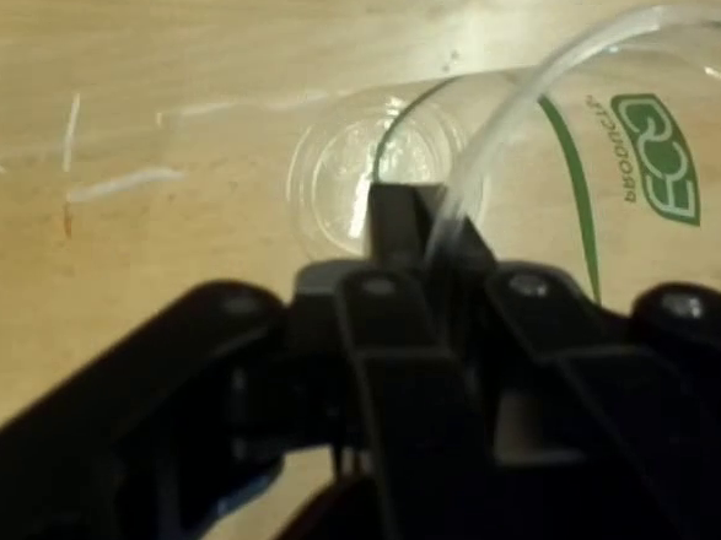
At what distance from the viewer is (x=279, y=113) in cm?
33.8

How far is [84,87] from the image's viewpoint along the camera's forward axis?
306 millimetres

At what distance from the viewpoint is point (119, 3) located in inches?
12.03

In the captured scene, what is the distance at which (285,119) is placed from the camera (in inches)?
13.36

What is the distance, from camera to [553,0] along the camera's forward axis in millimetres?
381

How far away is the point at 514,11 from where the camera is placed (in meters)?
0.374

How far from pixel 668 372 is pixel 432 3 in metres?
0.280

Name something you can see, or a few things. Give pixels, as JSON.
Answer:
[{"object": "clear cup", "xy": [660, 158]}]

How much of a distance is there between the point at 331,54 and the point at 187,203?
0.080 m

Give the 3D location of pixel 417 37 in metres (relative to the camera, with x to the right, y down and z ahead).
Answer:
(0.022, -0.093, 0.357)

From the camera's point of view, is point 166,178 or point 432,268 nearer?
point 432,268

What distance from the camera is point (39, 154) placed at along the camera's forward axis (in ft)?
0.994

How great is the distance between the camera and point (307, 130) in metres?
0.344

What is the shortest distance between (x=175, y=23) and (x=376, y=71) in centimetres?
8.2

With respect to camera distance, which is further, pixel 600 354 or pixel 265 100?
pixel 265 100

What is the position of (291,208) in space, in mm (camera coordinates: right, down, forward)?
(-27, -24, 346)

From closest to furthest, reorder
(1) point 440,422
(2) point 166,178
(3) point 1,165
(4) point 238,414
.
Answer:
(1) point 440,422, (4) point 238,414, (3) point 1,165, (2) point 166,178

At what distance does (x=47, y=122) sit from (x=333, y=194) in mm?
113
